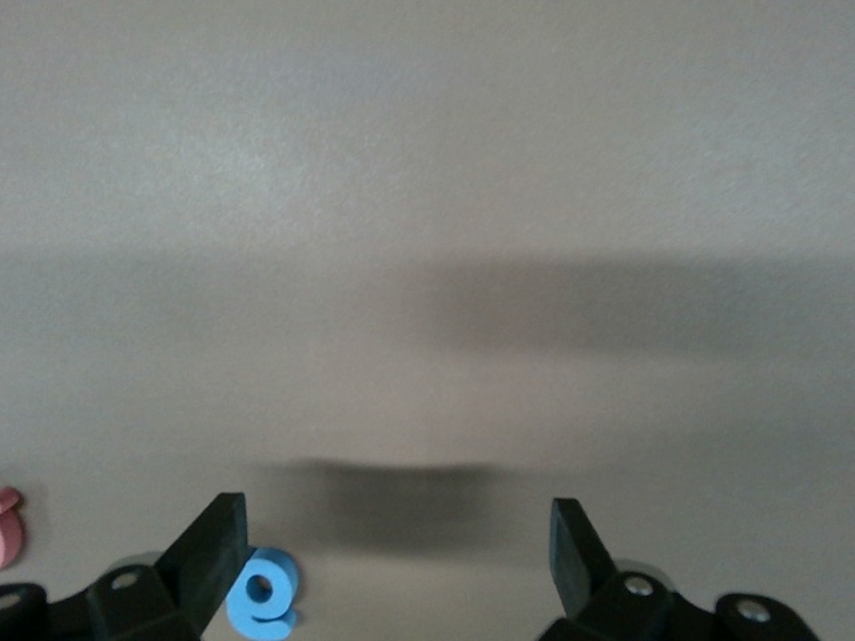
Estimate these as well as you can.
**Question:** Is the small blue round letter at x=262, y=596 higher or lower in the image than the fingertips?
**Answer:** lower

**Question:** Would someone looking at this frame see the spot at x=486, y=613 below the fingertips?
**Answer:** yes

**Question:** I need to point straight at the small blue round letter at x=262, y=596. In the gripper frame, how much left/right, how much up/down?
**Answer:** left by 0.051 m, then down by 0.038 m

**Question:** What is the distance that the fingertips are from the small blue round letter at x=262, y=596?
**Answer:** ~0.067 m

